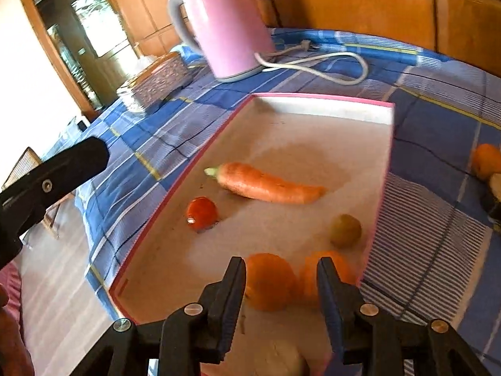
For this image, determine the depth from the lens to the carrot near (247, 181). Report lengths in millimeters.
about 216 mm
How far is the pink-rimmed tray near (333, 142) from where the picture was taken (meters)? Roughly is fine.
about 0.26 m
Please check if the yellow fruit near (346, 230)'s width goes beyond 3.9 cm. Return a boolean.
false
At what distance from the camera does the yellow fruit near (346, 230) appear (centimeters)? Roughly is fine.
about 17 cm
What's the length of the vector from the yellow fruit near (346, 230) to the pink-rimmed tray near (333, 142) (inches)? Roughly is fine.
about 5 in
